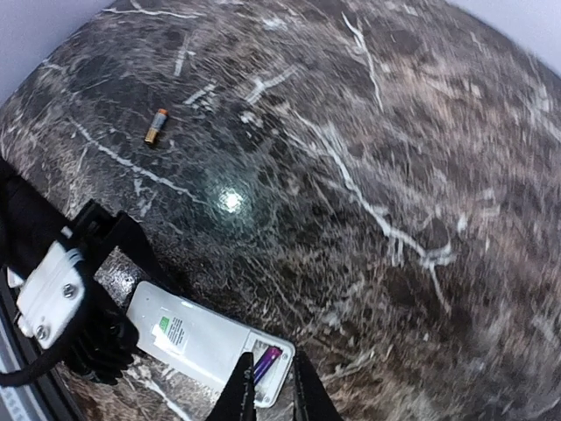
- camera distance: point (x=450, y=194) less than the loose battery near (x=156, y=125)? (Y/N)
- Y
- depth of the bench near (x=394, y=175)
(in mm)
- 246 millimetres
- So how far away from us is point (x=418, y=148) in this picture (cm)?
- 25.1 centimetres
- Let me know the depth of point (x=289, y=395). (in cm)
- 6.6 centimetres
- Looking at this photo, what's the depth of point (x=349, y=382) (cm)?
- 19.5 centimetres
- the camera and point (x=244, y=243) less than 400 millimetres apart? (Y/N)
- Y
